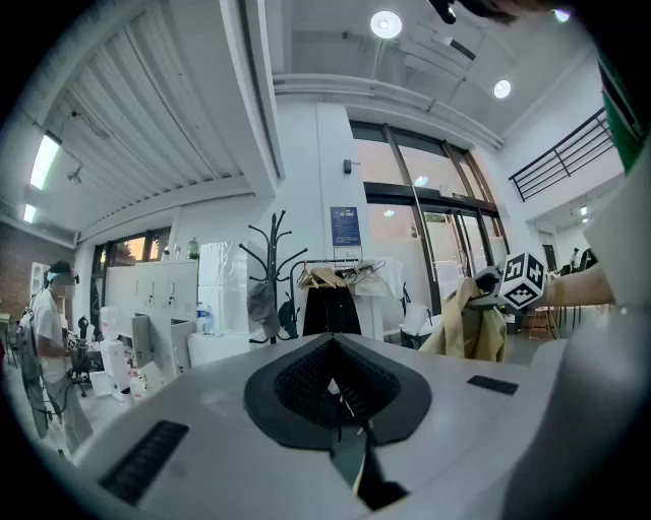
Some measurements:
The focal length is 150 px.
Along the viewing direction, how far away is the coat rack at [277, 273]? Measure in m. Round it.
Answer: ~0.82 m
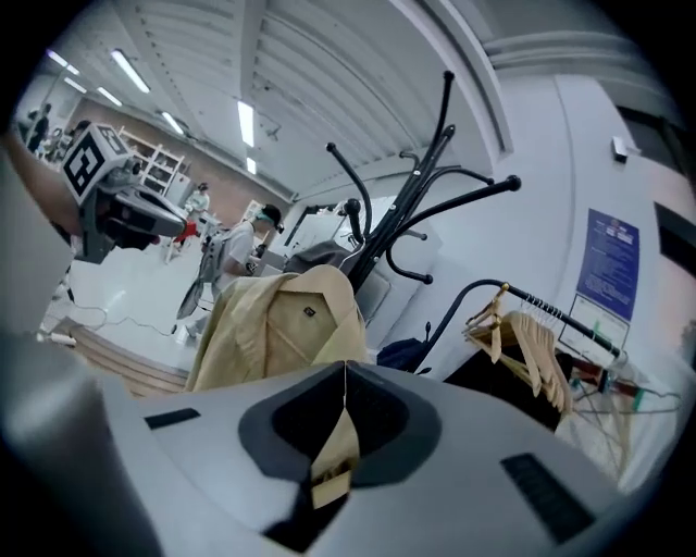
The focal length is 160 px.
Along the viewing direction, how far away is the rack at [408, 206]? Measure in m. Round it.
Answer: ~0.30 m
